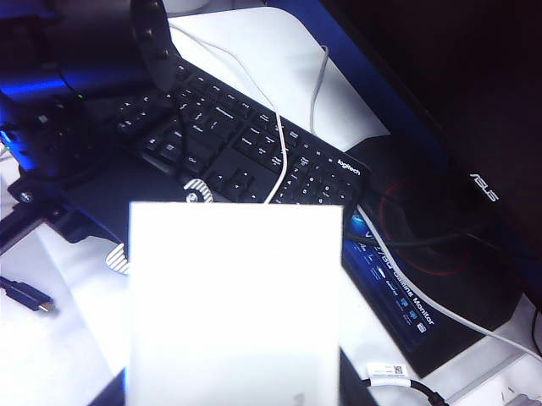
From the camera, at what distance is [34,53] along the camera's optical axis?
0.18 m

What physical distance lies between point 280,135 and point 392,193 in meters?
0.17

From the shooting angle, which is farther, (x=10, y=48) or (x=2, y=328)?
(x=2, y=328)

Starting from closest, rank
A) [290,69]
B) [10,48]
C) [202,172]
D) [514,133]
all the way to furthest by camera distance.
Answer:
[10,48] < [514,133] < [202,172] < [290,69]

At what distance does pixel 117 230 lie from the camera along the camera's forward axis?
0.24 metres

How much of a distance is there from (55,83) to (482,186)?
1.086 ft

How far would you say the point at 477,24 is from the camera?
11.46 inches

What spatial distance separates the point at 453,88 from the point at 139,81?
25.8cm

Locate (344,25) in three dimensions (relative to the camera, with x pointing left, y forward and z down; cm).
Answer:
(-6.9, 39.2, -17.8)

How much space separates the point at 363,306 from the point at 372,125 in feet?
0.92

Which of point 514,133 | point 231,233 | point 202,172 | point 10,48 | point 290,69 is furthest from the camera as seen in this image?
point 290,69

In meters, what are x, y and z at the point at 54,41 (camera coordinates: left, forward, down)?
(0.102, 0.178, -0.074)

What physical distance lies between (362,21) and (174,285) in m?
0.36

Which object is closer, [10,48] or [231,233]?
[231,233]

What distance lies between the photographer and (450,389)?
39.9 centimetres

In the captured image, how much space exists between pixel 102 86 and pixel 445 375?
0.41m

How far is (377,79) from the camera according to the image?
1.805 feet

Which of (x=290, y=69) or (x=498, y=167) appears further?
(x=290, y=69)

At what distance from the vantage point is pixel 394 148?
0.55 metres

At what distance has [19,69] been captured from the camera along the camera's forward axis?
183 millimetres

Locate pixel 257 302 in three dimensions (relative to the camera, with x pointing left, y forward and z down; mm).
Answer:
(4, 88, 23)

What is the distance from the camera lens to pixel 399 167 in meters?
0.53

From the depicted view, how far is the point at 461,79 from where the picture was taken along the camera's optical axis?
12.53 inches
